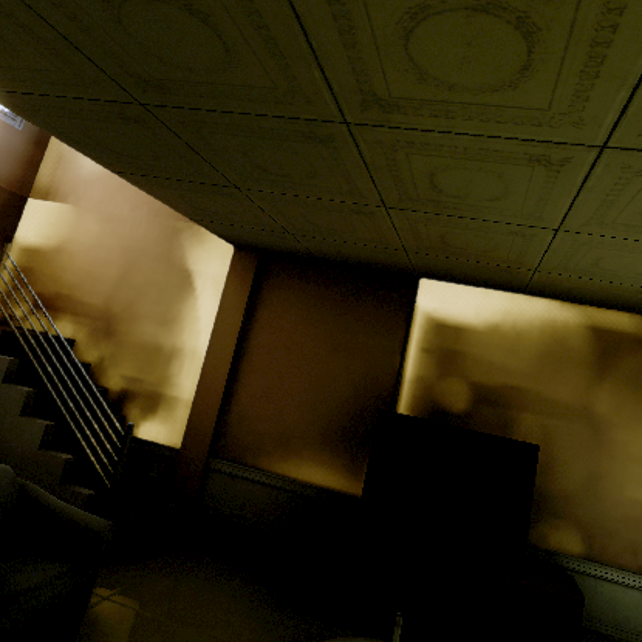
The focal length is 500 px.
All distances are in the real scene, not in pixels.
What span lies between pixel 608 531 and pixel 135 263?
5308 millimetres

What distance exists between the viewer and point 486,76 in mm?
1438

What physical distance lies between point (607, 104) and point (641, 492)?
3.79 meters

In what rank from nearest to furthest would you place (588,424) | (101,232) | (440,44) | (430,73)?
(440,44)
(430,73)
(588,424)
(101,232)

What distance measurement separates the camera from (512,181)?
7.03ft

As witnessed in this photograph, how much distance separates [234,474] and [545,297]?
3389mm

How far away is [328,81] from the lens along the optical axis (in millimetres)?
1693

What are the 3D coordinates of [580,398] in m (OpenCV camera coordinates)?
(2.30, 0.67, 4.25)

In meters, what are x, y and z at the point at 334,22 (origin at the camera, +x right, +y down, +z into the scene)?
(0.04, -0.88, 1.37)

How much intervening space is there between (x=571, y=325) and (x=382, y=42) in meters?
3.72

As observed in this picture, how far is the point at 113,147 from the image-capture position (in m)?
3.01

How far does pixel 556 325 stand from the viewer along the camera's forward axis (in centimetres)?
438

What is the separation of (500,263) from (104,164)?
2.89 metres

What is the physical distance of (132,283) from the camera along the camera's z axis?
5731 millimetres

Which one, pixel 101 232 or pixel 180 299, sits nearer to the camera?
pixel 180 299

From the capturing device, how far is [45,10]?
1.70 m

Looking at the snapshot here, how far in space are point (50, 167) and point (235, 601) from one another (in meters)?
5.32

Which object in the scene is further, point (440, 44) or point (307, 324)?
point (307, 324)

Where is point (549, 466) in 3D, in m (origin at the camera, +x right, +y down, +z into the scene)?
(1.99, 1.24, 4.27)

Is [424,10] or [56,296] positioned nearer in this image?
[424,10]

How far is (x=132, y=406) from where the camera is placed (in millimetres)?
5514

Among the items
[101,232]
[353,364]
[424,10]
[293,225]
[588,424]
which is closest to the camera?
[424,10]

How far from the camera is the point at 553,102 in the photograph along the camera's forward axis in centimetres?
148
